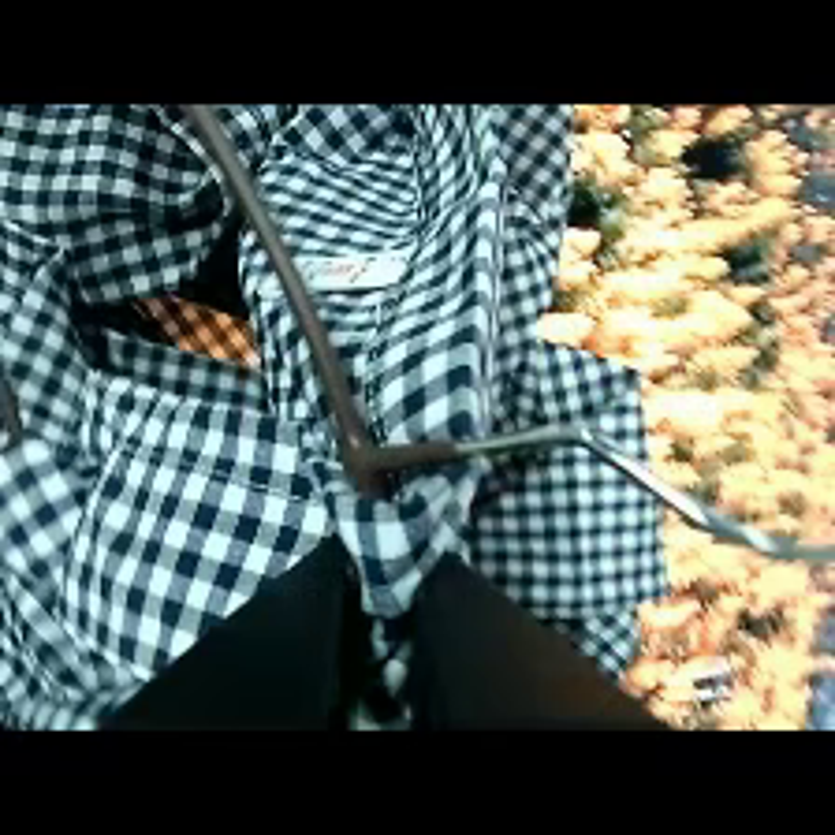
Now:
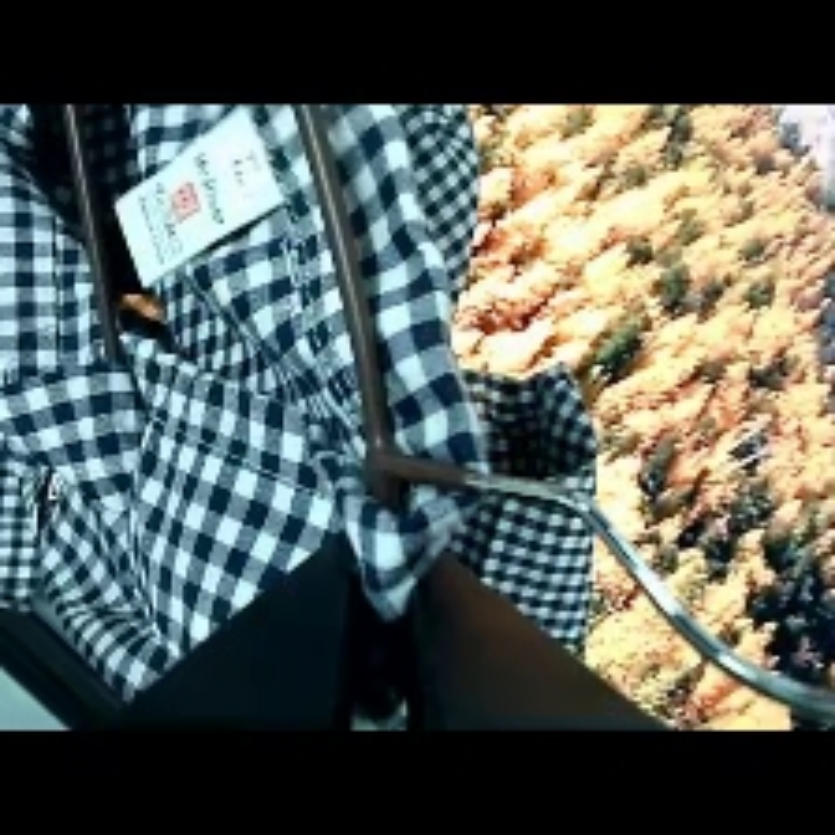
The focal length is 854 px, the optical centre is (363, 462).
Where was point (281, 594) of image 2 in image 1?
on the gripper
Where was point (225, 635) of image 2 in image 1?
on the gripper
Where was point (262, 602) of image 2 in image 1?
on the gripper
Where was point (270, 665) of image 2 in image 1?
on the gripper
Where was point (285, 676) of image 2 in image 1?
on the gripper
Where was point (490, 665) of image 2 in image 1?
on the gripper
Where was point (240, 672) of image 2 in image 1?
on the gripper
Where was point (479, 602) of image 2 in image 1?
on the gripper
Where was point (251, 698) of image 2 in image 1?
on the gripper
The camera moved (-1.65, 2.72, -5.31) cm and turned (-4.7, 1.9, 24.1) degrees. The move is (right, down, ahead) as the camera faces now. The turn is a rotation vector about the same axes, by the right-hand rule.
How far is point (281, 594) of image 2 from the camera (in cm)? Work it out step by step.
In image 1: it moves with the camera, so can't triangulate
Estimated depth ≈ 11.9 cm
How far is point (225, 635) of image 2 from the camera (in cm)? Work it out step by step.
In image 1: it moves with the camera, so can't triangulate
Estimated depth ≈ 10.5 cm
